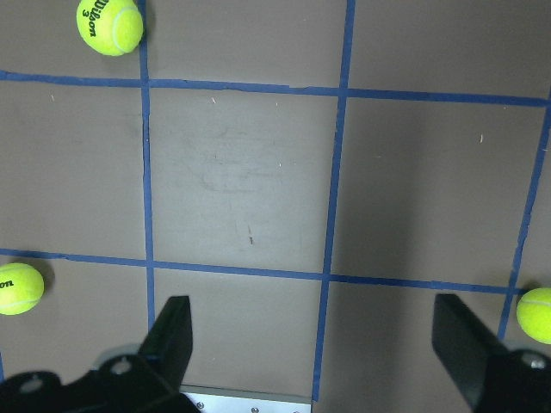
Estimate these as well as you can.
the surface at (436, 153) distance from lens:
48.3 centimetres
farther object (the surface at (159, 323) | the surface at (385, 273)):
the surface at (385, 273)
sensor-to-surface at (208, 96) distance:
48.4 centimetres
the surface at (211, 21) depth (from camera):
46.2 centimetres
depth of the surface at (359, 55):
46.0 centimetres
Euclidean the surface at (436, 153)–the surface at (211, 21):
30.5 centimetres
